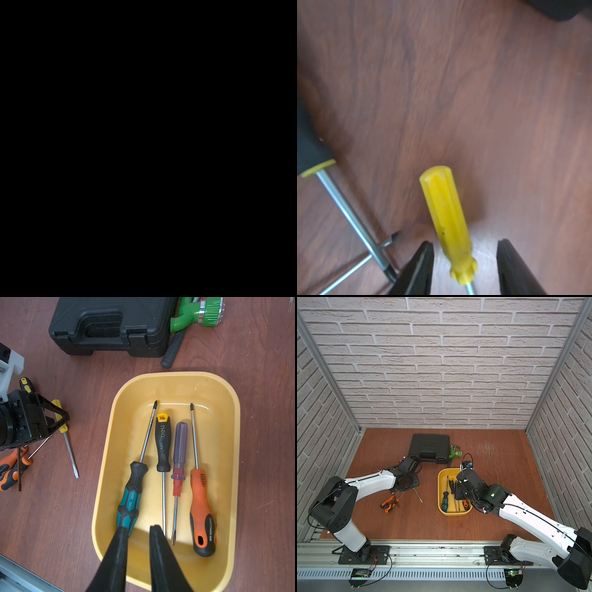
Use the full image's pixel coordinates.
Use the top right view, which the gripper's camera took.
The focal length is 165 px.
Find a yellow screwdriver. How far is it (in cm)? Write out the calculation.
Pixel: (449, 219)
Edges: (437, 235), (467, 227)
Size in the image = sqrt((467 - 437)^2 + (235 - 227)^2) = 31 px
Actual size: about 1.7 cm
Distance from the camera = focal length * actual size / size in the image = 165 * 1.7 / 31 = 9.0 cm
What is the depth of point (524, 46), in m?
0.109
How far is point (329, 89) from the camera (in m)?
0.091
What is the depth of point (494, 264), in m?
0.118
